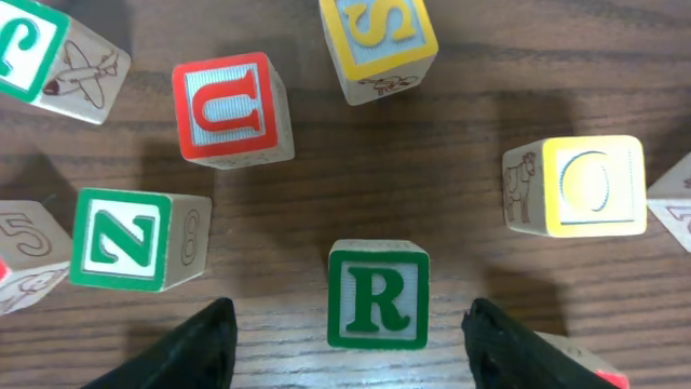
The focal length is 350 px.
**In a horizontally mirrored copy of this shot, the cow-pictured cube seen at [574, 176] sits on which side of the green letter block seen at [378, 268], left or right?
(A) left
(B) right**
A

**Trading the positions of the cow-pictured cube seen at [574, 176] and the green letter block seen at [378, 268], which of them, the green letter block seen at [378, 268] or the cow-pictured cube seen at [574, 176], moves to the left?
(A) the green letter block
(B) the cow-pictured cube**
B

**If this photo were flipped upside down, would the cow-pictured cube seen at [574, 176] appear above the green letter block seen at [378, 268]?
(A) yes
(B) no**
B

